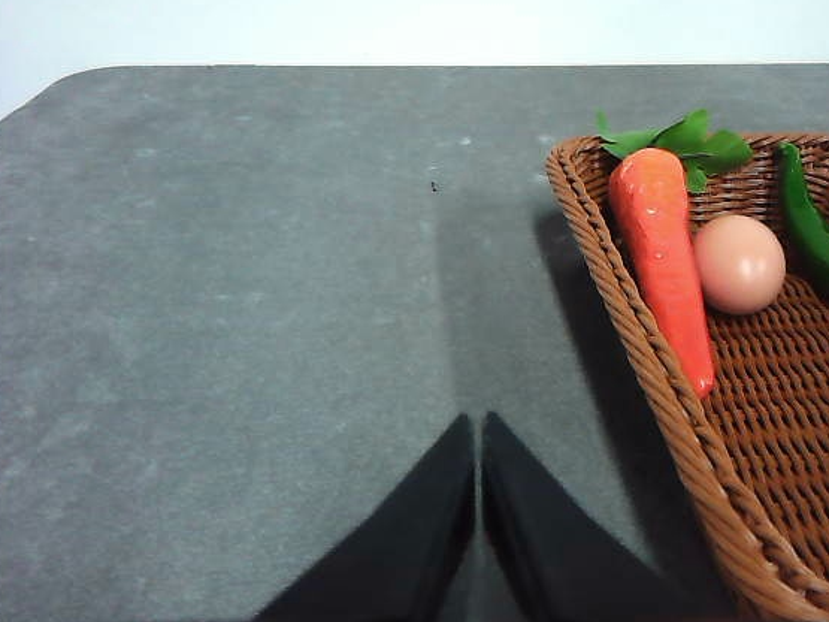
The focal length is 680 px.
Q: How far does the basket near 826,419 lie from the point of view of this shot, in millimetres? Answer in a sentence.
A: Looking through the camera, the basket near 826,419 is about 277 millimetres away.
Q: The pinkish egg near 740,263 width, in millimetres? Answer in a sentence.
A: To fit around the pinkish egg near 740,263, the fingers should spread 41 millimetres.
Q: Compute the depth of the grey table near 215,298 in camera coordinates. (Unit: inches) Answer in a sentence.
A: The distance from the camera to the grey table near 215,298 is 14.1 inches.
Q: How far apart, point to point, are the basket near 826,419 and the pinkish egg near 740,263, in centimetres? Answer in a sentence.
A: From the basket near 826,419 to the pinkish egg near 740,263 it is 7.6 centimetres.
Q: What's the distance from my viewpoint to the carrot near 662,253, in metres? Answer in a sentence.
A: The depth of the carrot near 662,253 is 0.314 metres.
